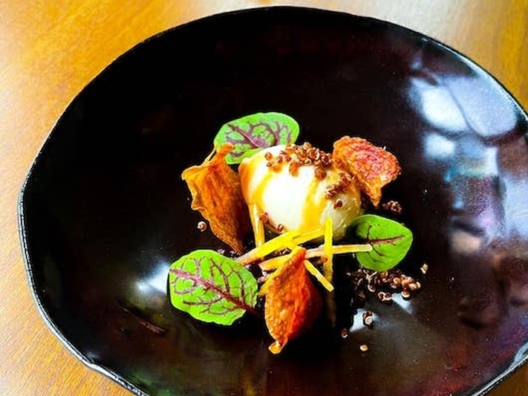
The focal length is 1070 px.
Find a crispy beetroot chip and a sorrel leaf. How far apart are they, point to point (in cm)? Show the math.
Crispy beetroot chip: at (220, 198), depth ≈ 46.7 cm
Sorrel leaf: at (212, 287), depth ≈ 44.2 cm
Difference across the image ≈ 3.7 cm
Depth difference = 46.7 - 44.2 = 2.5 cm
Distance = sqrt(difference across the image^2 + depth difference^2) = sqrt(3.7^2 + 2.5^2) = 4.5 cm
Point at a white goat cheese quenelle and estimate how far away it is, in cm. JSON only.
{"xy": [298, 189], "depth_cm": 47.2}
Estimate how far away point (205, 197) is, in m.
0.459
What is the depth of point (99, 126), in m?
0.491
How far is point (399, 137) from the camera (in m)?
0.517
